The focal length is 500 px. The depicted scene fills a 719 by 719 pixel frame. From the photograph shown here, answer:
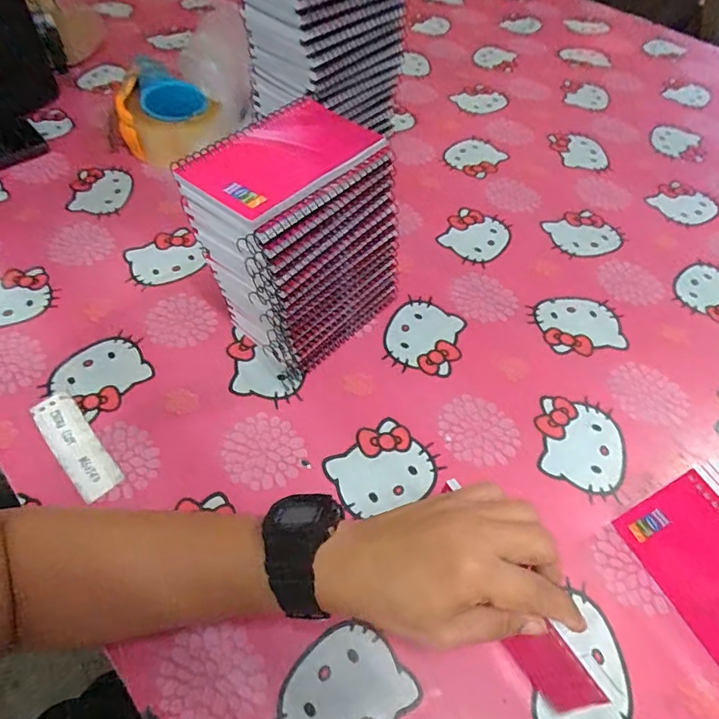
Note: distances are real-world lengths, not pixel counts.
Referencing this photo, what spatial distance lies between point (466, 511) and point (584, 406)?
0.222 meters

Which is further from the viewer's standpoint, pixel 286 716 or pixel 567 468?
pixel 567 468

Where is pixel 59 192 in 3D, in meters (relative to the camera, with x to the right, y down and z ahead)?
(-0.340, -0.190, 0.570)

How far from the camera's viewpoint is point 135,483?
384 mm

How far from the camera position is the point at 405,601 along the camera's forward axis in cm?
25.2

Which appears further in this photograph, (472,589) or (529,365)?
(529,365)

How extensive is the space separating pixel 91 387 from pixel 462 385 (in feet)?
1.052

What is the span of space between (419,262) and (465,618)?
0.362 meters

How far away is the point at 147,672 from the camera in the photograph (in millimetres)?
313

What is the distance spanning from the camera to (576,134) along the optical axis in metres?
0.698

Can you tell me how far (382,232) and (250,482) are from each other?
0.743 ft

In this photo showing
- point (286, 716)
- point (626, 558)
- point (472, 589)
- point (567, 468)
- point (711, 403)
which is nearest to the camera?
point (472, 589)

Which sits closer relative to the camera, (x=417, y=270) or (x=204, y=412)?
(x=204, y=412)

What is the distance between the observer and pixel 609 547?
1.208 ft

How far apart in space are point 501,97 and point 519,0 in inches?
16.07

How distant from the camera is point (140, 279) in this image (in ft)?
1.650

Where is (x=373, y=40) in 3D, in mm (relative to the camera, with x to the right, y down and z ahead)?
(14, -306, 483)

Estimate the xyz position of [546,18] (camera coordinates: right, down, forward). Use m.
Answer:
(0.341, -0.621, 0.916)

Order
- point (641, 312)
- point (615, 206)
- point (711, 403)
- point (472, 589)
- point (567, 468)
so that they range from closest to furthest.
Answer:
point (472, 589) < point (567, 468) < point (711, 403) < point (641, 312) < point (615, 206)

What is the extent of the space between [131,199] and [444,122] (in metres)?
0.421

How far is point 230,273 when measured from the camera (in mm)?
390

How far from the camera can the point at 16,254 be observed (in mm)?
519

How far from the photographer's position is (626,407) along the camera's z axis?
43.8 cm
